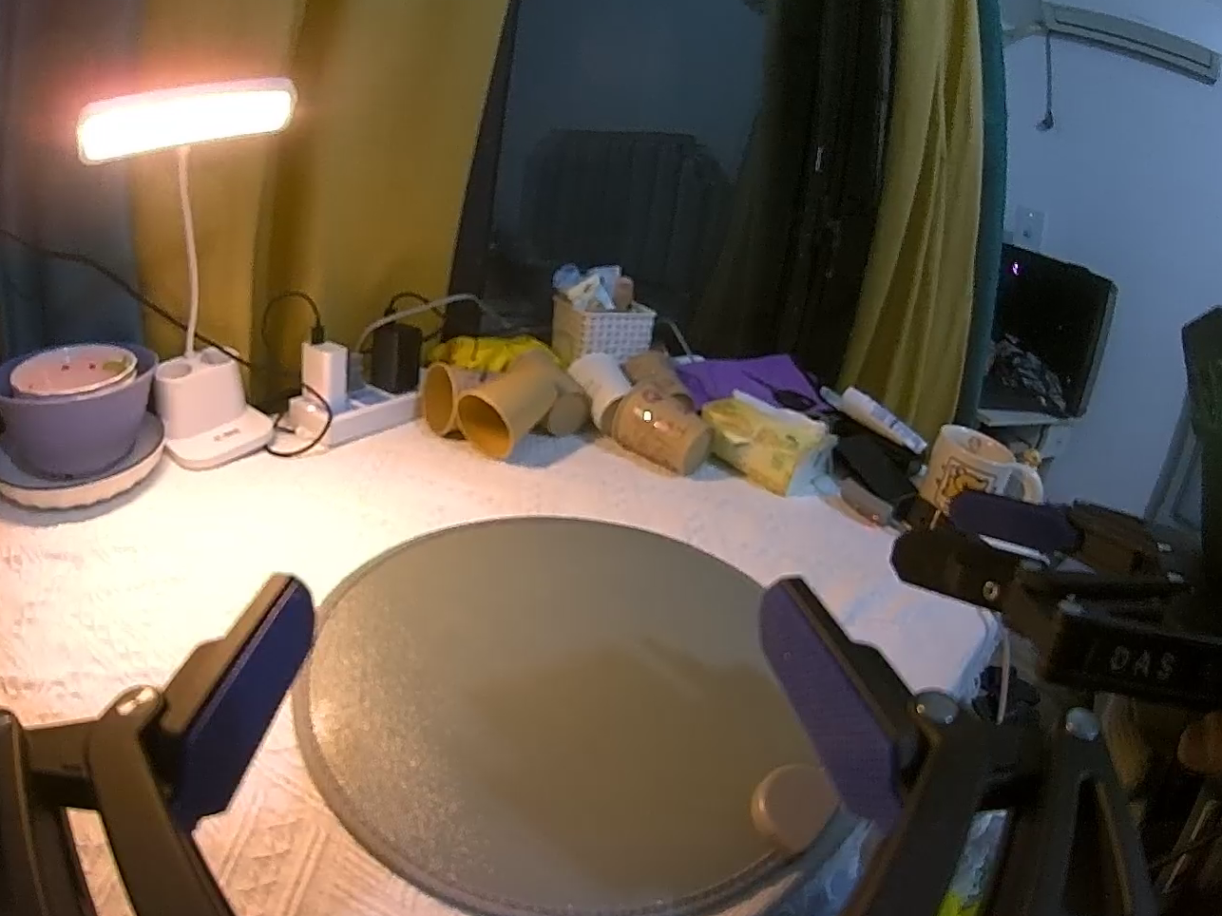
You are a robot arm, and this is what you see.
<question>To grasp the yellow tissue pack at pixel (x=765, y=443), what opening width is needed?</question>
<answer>about 68 millimetres</answer>
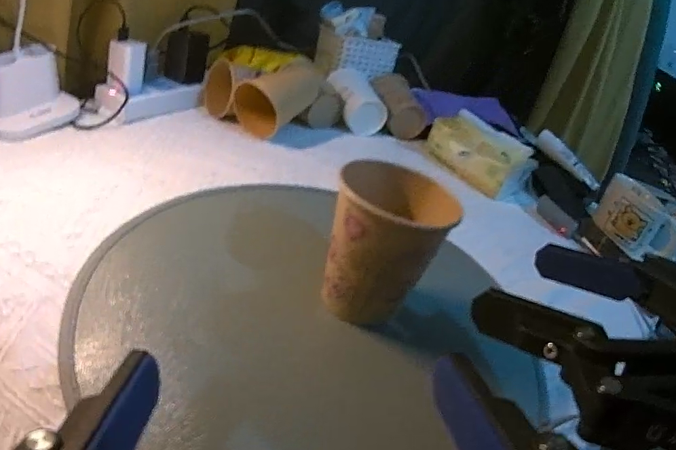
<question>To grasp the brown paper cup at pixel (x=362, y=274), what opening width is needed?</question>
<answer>about 57 millimetres</answer>
